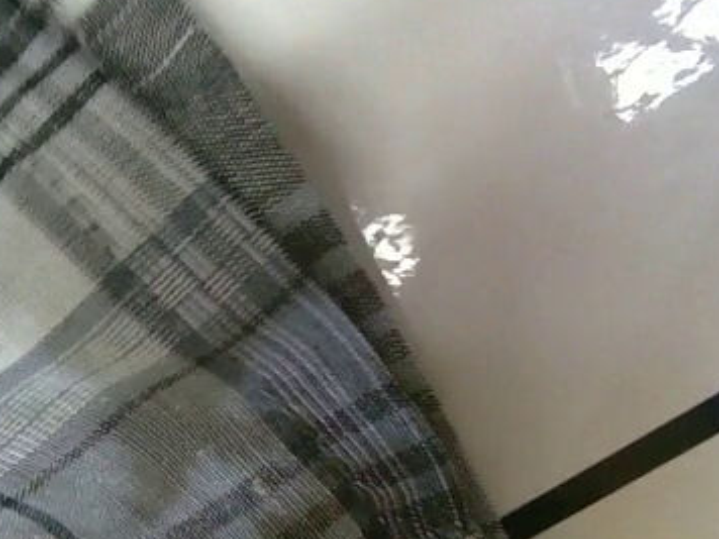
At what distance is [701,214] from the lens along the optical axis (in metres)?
0.086

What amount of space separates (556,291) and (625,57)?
2.5 centimetres

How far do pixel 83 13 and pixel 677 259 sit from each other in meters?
0.071

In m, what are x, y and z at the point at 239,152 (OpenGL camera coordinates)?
(-0.014, 0.013, -0.092)

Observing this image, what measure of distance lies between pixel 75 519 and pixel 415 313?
4.9cm

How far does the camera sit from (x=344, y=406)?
0.092m

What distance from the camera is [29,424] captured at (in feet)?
0.305

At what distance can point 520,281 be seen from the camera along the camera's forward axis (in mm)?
89

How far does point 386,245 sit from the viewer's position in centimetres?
9.0

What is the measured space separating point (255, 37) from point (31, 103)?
0.028 m

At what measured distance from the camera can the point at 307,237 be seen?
0.091 m

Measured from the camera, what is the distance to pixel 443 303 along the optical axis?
0.296ft

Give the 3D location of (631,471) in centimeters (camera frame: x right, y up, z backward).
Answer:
(3.0, -2.3, -9.0)

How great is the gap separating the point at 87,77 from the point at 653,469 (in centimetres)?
7.8

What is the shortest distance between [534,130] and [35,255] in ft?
0.192

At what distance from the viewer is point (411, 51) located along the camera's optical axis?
88 mm

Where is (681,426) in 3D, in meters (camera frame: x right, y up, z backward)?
(0.035, -0.017, -0.089)

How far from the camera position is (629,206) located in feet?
0.284
